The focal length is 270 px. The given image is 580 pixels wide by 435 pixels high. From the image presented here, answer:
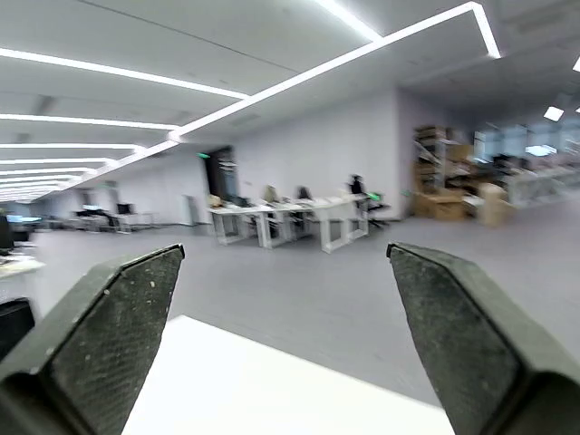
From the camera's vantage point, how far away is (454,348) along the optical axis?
6.5 centimetres

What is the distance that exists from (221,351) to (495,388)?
2.064 feet

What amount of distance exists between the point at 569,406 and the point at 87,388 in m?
0.088

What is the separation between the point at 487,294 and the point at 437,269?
1.2cm

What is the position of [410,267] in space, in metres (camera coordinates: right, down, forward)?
(0.037, 0.010, 0.083)

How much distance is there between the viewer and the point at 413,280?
82 mm

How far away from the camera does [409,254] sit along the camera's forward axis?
8.4 centimetres

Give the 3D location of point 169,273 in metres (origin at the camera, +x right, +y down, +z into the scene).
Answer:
(-0.038, 0.013, 0.090)

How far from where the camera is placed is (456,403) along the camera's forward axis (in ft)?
0.210

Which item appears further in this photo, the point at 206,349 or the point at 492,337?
the point at 206,349

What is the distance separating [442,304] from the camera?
0.226 feet

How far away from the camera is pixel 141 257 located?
77 millimetres

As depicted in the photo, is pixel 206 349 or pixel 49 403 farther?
pixel 206 349

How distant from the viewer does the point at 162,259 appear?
3.42 inches

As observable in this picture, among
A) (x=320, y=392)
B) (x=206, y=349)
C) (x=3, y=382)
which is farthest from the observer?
(x=206, y=349)

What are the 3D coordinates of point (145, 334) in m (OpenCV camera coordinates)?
(-0.040, 0.028, 0.077)

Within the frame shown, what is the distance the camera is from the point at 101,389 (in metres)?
0.060

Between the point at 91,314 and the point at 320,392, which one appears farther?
the point at 320,392

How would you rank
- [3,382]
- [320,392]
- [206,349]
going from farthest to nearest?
[206,349]
[320,392]
[3,382]

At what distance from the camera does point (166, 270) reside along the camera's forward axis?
0.290 feet
